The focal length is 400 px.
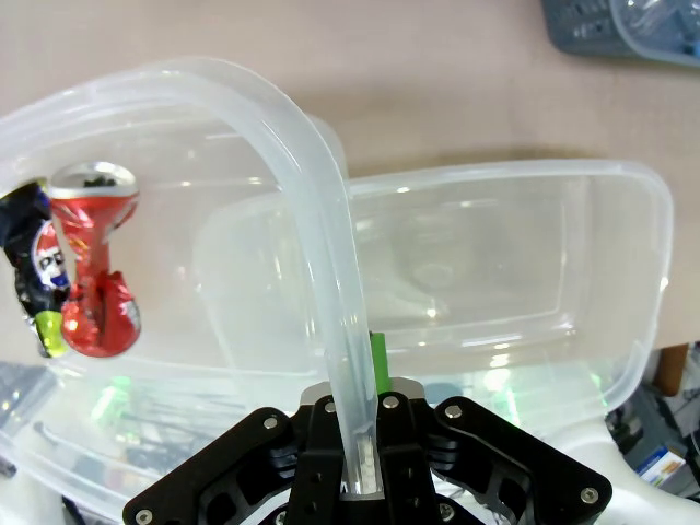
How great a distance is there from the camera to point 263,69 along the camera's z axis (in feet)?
0.93

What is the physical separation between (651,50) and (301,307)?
32.7 centimetres

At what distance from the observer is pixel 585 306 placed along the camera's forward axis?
1.123 feet

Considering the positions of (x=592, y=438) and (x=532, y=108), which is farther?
(x=592, y=438)

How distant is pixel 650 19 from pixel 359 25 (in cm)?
20.8

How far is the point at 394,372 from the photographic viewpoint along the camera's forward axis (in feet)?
1.28

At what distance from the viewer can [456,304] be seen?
0.35 meters

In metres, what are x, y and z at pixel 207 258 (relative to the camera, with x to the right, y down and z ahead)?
(-0.128, -0.011, 0.342)

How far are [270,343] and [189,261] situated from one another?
109mm

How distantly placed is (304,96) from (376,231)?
0.13m

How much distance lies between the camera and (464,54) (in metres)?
0.27

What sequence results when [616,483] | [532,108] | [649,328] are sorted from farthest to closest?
1. [616,483]
2. [532,108]
3. [649,328]

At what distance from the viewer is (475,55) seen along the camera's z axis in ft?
0.87

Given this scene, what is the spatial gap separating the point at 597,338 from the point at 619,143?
0.20 m

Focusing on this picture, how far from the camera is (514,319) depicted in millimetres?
355

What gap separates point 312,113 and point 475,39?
0.14 meters

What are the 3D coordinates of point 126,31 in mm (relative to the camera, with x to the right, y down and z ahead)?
(-203, -218, 273)

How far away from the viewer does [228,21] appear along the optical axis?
0.881ft

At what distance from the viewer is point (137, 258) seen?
0.36m

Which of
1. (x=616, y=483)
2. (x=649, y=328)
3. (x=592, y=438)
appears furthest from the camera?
(x=592, y=438)

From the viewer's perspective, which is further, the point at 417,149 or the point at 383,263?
the point at 383,263

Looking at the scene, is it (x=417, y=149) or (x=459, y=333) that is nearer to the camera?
(x=417, y=149)

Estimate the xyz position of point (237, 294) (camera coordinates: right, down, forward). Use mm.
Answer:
(-103, 21, 354)
